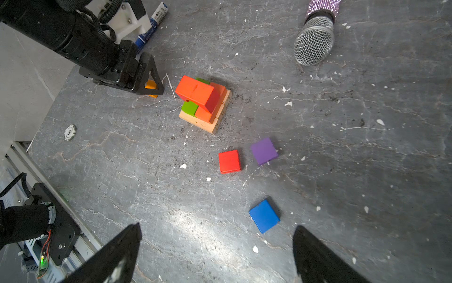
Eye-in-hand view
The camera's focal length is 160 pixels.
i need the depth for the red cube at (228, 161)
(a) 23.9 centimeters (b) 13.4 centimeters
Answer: (a)
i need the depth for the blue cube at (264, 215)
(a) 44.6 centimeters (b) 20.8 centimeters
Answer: (b)
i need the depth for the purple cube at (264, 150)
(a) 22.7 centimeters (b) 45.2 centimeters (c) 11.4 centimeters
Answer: (a)
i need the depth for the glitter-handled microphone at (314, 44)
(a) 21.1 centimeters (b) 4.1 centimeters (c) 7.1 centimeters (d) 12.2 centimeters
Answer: (a)
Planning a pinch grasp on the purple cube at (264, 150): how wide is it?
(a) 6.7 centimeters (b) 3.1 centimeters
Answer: (b)
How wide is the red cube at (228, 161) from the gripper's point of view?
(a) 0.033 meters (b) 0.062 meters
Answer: (a)
